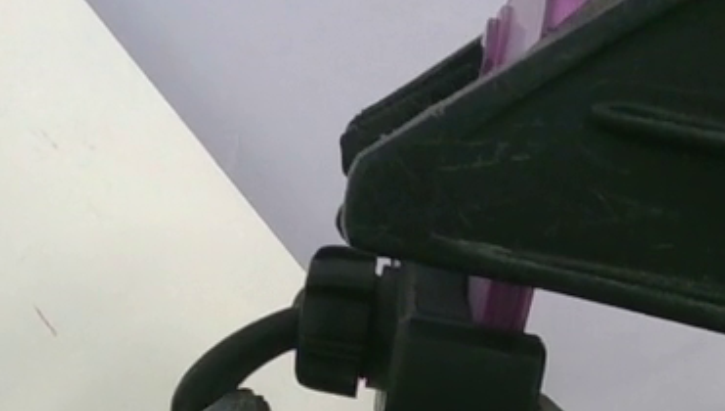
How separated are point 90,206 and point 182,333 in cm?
9.1

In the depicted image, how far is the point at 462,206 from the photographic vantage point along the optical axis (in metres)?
0.11

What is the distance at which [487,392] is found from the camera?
0.392ft

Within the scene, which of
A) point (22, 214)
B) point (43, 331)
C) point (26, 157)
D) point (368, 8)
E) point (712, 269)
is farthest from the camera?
point (368, 8)

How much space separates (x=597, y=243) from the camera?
0.11 metres

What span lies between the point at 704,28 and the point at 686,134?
13 millimetres

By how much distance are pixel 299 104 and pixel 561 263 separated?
61.7 centimetres

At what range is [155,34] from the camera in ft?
2.38

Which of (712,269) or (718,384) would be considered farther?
(718,384)

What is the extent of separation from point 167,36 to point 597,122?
65.6 centimetres

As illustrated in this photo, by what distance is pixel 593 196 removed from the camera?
0.11 meters

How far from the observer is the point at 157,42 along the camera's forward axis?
0.73 metres

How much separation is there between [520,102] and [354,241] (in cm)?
2.8

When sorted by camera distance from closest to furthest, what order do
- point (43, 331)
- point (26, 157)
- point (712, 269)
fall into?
point (712, 269), point (43, 331), point (26, 157)

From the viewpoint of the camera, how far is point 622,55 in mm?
109

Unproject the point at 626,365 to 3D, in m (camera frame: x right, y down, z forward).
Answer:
(0.230, 0.138, 0.712)

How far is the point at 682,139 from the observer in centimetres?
10.7

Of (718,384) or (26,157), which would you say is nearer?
(26,157)

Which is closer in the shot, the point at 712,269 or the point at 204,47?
the point at 712,269

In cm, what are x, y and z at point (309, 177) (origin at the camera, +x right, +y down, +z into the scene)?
(-4.3, -2.2, 72.7)

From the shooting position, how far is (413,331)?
12.2cm

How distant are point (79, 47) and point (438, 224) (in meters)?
0.57

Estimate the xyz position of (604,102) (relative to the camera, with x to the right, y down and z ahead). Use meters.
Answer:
(0.031, -0.013, 0.110)
